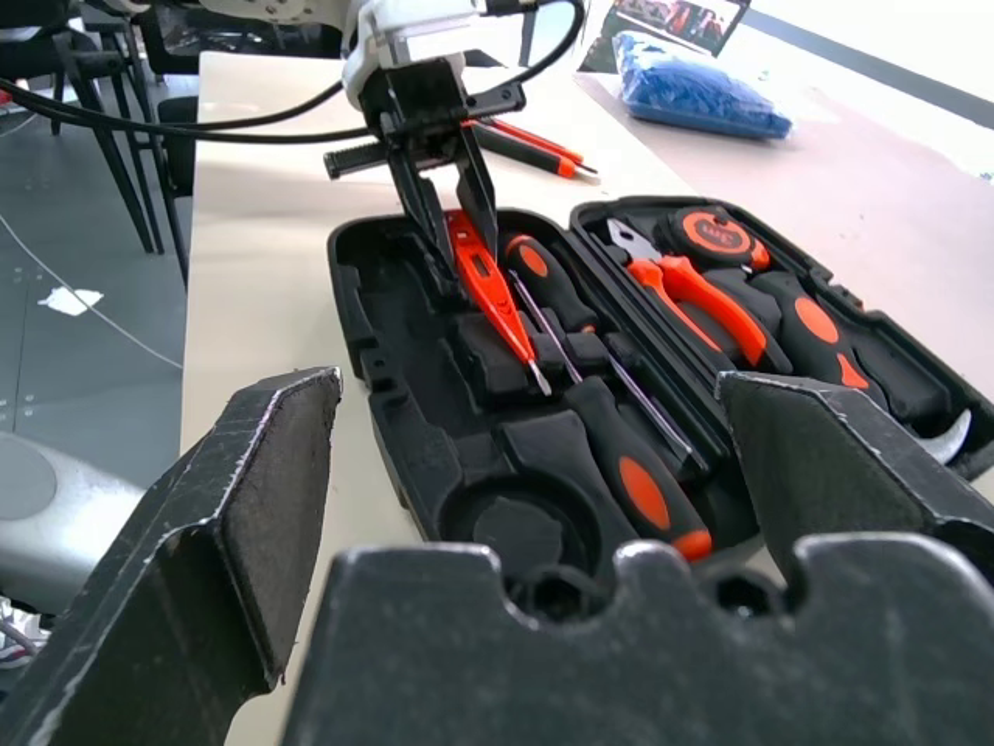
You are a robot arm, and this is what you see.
Query: What does the screwdriver handle near column 640, row 481 measure lengthwise (metres)? No need to be exact. Just the number.
Result: 0.09
